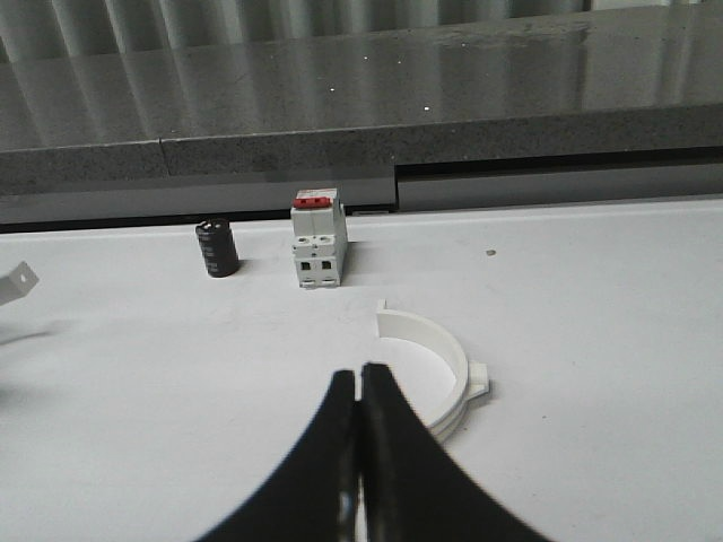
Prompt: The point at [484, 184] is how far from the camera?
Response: 563 mm

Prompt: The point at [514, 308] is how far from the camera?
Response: 420 mm

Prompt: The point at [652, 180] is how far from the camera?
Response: 544 mm

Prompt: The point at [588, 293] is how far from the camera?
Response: 428 mm

